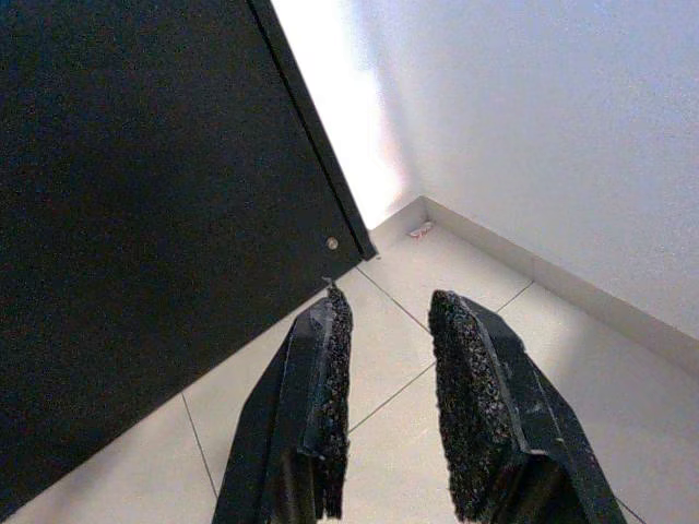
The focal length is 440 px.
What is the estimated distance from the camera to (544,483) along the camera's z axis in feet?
0.217

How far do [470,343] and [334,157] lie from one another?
97.3cm

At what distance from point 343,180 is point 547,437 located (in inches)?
40.20

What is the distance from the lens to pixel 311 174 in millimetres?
1027

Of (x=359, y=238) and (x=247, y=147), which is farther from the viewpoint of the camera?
(x=359, y=238)

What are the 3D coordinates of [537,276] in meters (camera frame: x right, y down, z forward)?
(0.414, 0.063, 0.989)

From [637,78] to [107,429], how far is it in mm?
1262

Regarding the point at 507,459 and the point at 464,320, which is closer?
the point at 507,459

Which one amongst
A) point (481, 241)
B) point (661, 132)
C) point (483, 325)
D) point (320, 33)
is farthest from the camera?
point (481, 241)

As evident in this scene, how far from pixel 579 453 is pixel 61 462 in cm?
127.8

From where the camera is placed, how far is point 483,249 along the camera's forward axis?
1.120 m

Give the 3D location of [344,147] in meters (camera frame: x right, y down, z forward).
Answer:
(-0.023, -0.242, 1.050)

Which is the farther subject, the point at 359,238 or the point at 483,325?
the point at 359,238

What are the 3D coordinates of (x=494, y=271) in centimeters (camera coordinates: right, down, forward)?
(34.1, 5.4, 107.0)

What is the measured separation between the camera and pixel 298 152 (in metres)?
0.986

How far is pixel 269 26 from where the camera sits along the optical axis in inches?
33.01

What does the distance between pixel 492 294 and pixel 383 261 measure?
1.042 feet

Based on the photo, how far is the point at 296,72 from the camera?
899mm

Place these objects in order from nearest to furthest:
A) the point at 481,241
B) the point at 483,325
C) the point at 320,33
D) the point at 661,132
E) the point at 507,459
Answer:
the point at 507,459 < the point at 483,325 < the point at 661,132 < the point at 320,33 < the point at 481,241

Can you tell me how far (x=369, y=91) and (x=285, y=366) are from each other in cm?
101.1

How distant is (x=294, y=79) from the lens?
90.3 cm

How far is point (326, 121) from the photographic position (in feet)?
3.277

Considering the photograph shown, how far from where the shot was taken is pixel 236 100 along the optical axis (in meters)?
0.875
